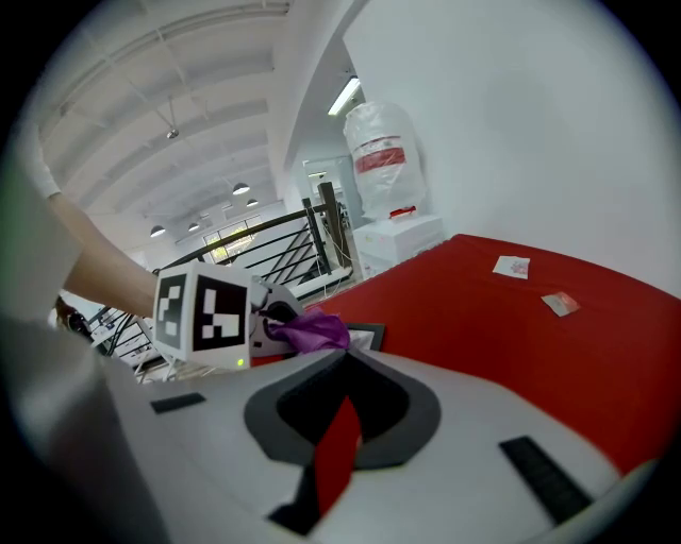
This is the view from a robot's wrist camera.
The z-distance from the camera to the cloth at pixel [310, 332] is 210 mm.
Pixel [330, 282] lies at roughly 2143 mm from the camera.
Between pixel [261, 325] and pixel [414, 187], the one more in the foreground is pixel [261, 325].
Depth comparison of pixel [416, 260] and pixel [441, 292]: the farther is pixel [416, 260].
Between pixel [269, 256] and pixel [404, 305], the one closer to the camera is pixel [404, 305].
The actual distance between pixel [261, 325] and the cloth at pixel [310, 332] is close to 67 mm.
